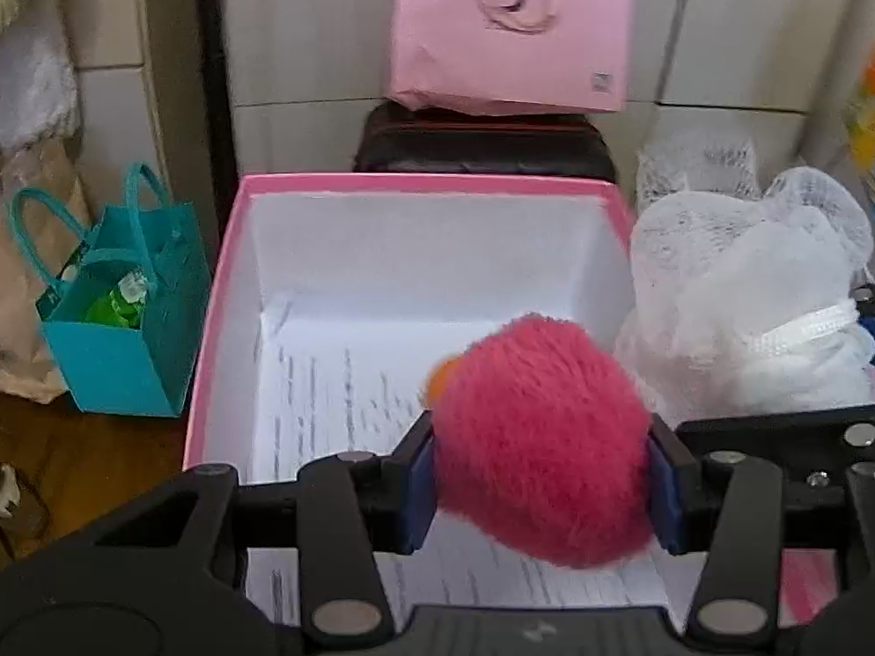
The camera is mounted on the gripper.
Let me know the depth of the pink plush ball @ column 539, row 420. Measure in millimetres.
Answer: 130 millimetres
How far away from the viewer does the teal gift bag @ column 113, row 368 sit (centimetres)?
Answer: 74.6 centimetres
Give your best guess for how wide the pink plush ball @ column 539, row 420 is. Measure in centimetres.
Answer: 4.4 centimetres
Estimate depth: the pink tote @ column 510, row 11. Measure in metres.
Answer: 0.806 metres
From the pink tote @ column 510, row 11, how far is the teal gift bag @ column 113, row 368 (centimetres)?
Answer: 71.1 centimetres
